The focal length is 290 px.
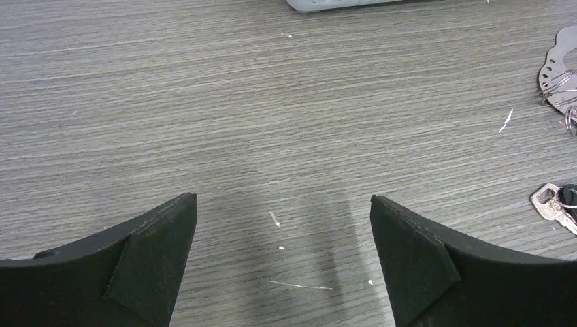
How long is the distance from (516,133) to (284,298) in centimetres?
20.2

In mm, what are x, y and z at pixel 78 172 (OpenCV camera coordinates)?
(-133, 5, 184)

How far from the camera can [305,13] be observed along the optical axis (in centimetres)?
24.4

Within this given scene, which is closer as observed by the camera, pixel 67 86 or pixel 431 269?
pixel 431 269

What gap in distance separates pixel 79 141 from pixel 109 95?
0.126ft

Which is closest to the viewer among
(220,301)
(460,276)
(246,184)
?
(460,276)

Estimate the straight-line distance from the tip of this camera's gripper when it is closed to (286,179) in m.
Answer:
0.042

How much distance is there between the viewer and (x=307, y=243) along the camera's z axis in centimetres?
17.7

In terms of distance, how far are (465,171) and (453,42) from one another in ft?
0.379

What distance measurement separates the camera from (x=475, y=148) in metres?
0.206

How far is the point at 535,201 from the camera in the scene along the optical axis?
0.193m

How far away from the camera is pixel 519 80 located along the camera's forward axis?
0.232 m

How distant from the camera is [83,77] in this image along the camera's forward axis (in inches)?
8.30

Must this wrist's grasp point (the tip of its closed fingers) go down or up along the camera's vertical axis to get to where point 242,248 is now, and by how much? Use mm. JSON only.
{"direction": "down", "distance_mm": 31}

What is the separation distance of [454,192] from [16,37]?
1.105 ft

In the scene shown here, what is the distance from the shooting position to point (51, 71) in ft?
0.693

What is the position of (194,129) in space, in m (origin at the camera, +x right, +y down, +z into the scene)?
(-0.064, -0.024, 0.200)

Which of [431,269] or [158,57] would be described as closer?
[431,269]

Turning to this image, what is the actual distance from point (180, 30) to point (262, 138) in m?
0.116

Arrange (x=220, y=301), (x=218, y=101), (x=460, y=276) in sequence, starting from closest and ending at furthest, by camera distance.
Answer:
(x=460, y=276) < (x=220, y=301) < (x=218, y=101)

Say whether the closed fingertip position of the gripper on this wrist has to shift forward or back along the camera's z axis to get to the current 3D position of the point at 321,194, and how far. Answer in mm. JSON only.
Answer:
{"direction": "forward", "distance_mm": 39}

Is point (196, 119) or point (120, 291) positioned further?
point (196, 119)

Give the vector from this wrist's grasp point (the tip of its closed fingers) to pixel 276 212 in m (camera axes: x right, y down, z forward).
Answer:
(-0.005, 0.011, 0.033)

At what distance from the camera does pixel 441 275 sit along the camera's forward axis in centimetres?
8.2

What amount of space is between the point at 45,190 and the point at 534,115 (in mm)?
343

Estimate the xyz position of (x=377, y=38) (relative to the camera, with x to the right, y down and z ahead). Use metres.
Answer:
(0.073, -0.104, 0.239)

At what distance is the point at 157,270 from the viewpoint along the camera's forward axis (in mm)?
104
